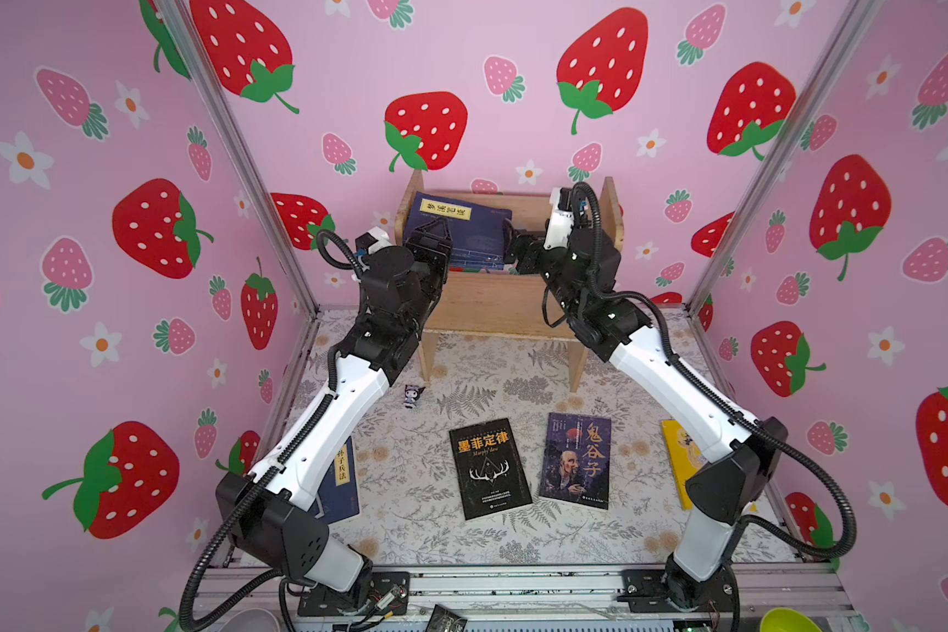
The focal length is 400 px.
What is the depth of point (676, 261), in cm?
116.6
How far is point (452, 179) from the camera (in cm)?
97.6
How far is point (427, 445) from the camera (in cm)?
95.2
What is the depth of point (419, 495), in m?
0.878
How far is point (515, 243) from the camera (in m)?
0.626
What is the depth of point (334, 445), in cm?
47.6
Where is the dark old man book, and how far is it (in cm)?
(576, 460), 91.2 cm
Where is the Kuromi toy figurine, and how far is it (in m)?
(411, 393), 1.011 m
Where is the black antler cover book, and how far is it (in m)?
(492, 479), 0.884 m
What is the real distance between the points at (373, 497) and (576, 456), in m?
0.459
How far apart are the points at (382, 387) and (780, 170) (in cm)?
101.4
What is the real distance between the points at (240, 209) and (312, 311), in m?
0.395
